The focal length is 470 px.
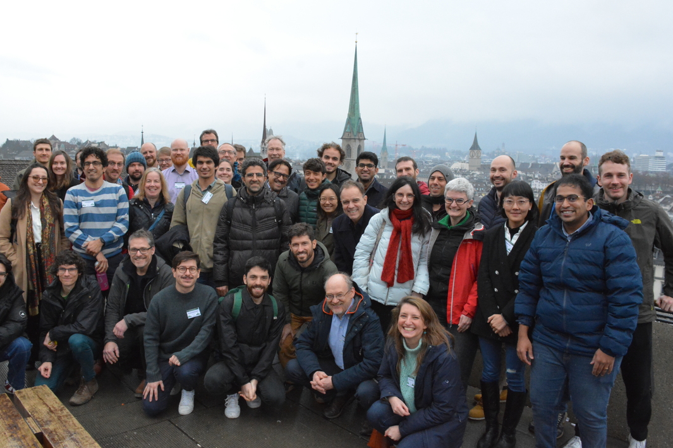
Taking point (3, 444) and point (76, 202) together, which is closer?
point (3, 444)

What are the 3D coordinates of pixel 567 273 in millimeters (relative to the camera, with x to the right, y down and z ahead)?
(1490, 320, 3123)

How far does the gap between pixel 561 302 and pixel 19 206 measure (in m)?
5.14

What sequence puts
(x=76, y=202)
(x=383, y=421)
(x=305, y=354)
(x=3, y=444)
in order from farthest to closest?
(x=76, y=202), (x=305, y=354), (x=383, y=421), (x=3, y=444)

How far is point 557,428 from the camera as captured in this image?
144 inches

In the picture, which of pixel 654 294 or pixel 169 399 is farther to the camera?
pixel 169 399

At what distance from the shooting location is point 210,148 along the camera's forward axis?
17.0 ft

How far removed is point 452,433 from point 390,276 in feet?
4.48

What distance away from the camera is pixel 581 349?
3.15 meters

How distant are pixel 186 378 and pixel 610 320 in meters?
3.34

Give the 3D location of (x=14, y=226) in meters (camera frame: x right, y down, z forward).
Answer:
(-3.39, 0.03, 4.90)

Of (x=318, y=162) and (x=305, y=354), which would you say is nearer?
(x=305, y=354)

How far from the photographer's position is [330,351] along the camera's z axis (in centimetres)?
437

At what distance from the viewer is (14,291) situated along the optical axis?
14.1 feet

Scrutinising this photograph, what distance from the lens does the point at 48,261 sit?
4.96m

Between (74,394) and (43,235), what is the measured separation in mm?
1698

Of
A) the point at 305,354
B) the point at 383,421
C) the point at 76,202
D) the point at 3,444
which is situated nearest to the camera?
the point at 3,444

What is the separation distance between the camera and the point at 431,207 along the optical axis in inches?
176

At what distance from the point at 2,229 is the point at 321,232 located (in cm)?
333

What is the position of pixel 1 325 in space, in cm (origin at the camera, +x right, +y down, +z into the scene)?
(-304, 93, 423)

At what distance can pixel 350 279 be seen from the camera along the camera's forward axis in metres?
4.16

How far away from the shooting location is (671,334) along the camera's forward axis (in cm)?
416

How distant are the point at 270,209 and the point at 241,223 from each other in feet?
1.08
